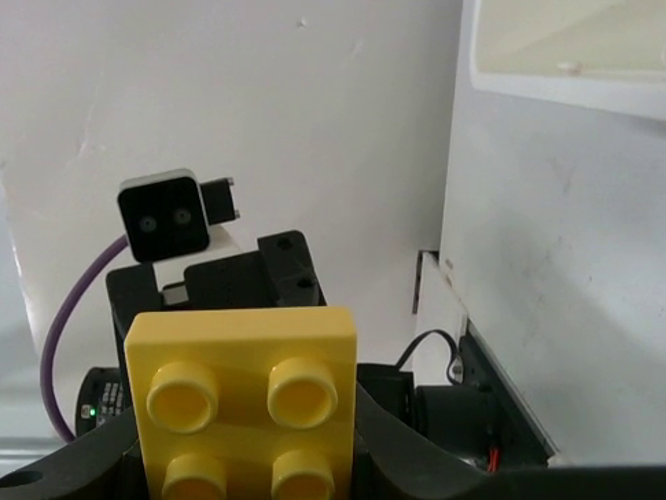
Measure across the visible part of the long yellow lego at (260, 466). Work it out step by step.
Actual span ≈ 3.1 cm
Edge pixels: (146, 466), (350, 466)
Span in the image = 350 − 146 = 204 px
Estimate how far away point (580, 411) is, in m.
0.318
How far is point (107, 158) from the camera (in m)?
0.656
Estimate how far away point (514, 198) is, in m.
0.416
